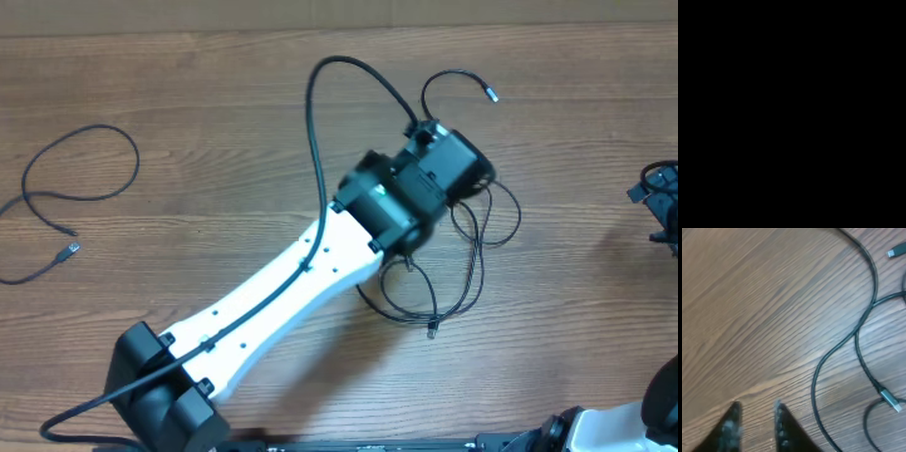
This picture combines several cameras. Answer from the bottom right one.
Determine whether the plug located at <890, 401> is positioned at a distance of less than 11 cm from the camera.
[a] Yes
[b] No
b
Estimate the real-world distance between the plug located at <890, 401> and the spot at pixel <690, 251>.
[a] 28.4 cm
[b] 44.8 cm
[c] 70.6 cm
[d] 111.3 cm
b
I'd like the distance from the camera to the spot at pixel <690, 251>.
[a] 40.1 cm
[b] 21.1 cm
a
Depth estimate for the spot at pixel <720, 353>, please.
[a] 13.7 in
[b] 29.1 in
a
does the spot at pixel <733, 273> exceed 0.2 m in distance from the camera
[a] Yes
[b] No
a
